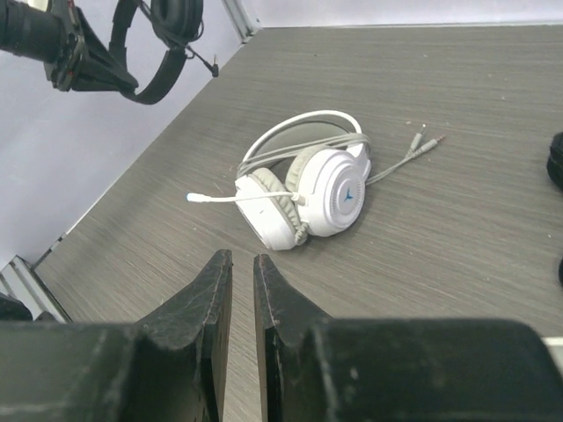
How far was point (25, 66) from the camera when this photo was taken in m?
0.626

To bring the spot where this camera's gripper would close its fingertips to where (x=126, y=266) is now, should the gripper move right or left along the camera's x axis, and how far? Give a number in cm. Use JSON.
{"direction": "left", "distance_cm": 22.5}

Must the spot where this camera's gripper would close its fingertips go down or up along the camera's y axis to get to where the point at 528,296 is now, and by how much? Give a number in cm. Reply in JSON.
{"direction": "down", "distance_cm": 5.6}

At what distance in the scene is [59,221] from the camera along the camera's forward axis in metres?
0.750

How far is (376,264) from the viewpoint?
42.5 centimetres

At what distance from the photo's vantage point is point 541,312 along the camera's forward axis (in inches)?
13.49

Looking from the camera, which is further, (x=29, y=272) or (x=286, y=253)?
(x=29, y=272)

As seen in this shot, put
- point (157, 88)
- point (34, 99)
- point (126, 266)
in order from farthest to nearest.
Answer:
1. point (34, 99)
2. point (126, 266)
3. point (157, 88)

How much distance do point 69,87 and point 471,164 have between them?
0.491 meters

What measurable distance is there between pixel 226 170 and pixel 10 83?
408mm

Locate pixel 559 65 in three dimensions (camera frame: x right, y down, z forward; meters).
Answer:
(0.341, -0.179, 0.497)

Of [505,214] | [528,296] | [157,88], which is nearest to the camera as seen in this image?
[528,296]

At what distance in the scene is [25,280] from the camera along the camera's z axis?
646mm

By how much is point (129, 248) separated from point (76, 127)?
0.304m

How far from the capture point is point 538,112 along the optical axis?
0.468 metres

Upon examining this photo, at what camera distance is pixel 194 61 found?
34.62 inches

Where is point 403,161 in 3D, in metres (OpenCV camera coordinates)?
(0.151, -0.062, 0.491)

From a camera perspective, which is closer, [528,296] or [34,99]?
[528,296]

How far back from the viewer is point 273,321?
8.1 cm

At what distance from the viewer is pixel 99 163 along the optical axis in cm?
77.7

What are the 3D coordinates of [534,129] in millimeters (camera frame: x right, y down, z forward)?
(286, -92, 456)

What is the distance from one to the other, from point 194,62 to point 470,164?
0.665m

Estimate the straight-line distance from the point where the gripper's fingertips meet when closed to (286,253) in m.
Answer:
0.331

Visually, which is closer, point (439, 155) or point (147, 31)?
point (439, 155)

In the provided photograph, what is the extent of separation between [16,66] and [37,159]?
0.166 meters

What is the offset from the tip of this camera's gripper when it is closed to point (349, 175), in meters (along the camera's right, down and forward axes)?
(0.090, -0.059, 0.276)

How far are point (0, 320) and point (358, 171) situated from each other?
44.2cm
